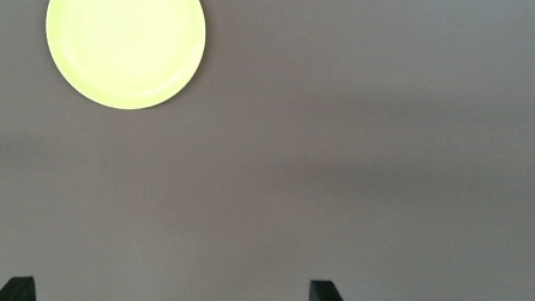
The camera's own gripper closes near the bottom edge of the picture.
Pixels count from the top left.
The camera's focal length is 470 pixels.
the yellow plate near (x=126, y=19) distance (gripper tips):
43.2 centimeters
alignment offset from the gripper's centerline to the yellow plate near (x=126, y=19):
8.1 centimeters to the left / 13.6 centimeters up
